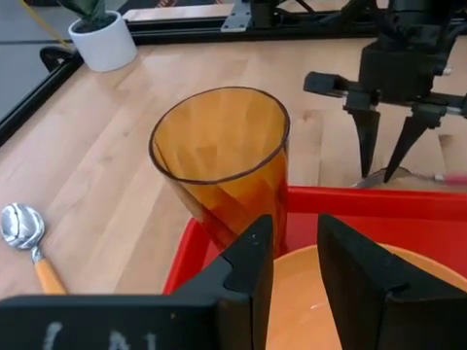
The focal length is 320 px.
For the spoon located at (22, 225) to come early in a sideways sweep across the picture, which side should the sweep start on, left or right? left
If the image were displayed upside down on a monitor, which of the orange-yellow handle located at (53, 286) or the spoon located at (22, 225) would a viewer see further up the screen? the orange-yellow handle
If this shot were displayed mirrored, like a selfie preview, is the spoon located at (22, 225) on the right or left of the amber cup located at (219, 136)? right
If the orange-yellow handle located at (53, 286)'s image x-coordinate (increasing rightward) were mistakenly reported using the amber cup located at (219, 136)'s, would the value be too large or too small? too large
